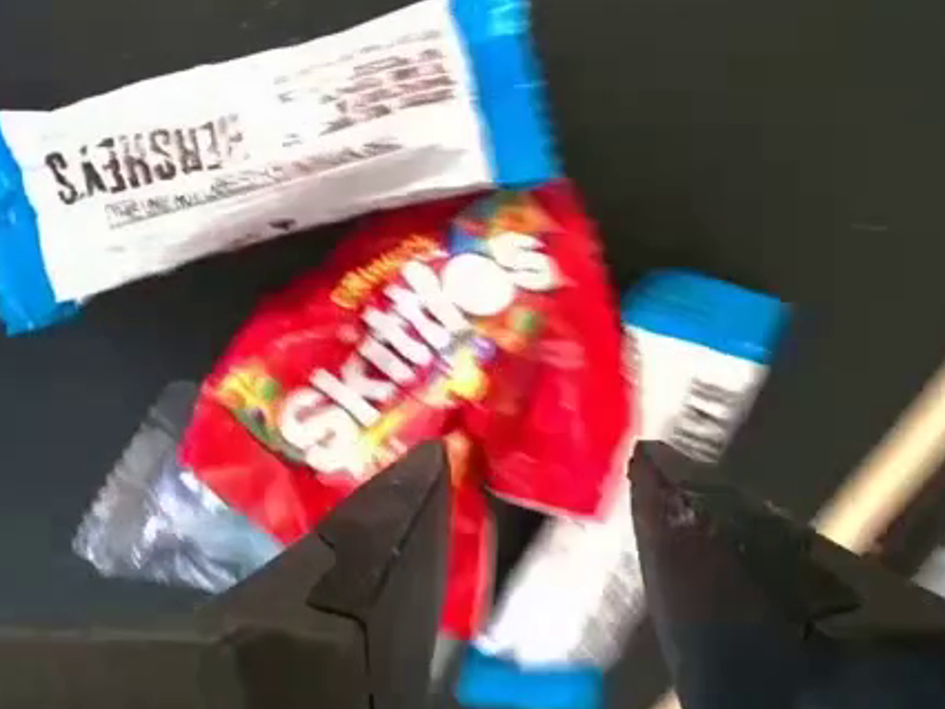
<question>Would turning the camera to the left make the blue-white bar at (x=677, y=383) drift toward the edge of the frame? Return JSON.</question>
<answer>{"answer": "yes"}</answer>
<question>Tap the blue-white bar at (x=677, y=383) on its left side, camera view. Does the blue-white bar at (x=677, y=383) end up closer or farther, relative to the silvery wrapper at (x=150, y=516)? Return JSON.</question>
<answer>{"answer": "farther"}</answer>
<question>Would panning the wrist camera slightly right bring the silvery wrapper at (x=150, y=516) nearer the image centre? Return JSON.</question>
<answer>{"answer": "no"}</answer>
